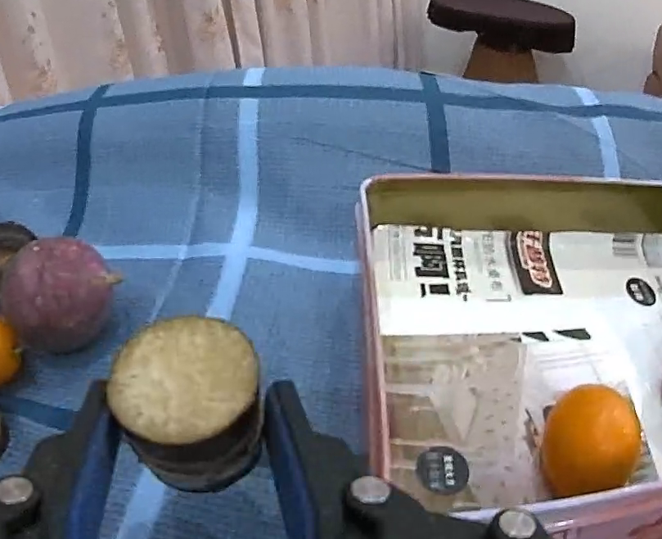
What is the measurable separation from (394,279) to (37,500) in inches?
7.00

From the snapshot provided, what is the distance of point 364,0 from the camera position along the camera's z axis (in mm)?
1865

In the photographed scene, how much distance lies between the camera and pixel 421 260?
22.9cm

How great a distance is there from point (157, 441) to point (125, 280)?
15.7 cm

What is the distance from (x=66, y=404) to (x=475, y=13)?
6.224 ft

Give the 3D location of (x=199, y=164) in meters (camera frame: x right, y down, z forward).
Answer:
(-0.072, -0.059, 0.270)

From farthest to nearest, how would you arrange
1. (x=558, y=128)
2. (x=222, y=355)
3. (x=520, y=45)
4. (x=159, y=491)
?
(x=520, y=45)
(x=558, y=128)
(x=159, y=491)
(x=222, y=355)

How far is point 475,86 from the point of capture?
27.7 cm

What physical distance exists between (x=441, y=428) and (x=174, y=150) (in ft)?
0.670

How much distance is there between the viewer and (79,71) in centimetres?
100.2

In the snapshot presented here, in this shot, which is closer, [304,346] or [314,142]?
[304,346]

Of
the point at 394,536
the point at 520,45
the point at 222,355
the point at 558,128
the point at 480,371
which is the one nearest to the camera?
the point at 394,536

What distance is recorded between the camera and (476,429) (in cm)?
16.9

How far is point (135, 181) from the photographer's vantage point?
271 millimetres

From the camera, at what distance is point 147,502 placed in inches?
5.58

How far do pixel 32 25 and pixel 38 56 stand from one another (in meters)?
0.073

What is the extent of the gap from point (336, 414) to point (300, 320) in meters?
0.049

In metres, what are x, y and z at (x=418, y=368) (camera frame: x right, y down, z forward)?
(0.035, 0.037, 0.190)

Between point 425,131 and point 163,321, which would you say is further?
point 425,131

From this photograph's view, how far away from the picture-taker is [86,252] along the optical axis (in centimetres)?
19.0

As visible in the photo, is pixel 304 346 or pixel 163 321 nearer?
pixel 163 321

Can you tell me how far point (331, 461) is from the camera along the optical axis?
0.302 feet

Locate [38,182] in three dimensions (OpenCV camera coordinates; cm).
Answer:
(-18.2, -5.7, 27.4)
